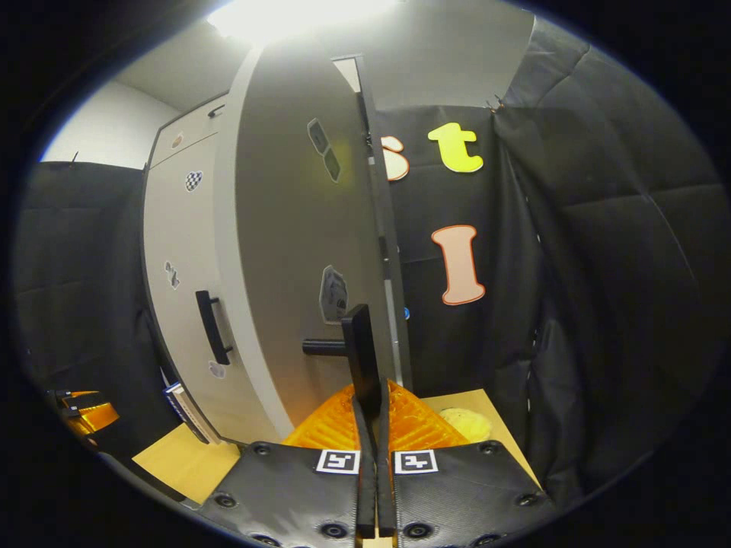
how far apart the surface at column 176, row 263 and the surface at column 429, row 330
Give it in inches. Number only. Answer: 31.5
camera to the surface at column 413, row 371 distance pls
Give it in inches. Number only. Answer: 33.5
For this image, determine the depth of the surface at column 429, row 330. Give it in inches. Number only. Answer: 33.1
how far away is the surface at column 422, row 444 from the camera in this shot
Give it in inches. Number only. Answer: 2.8
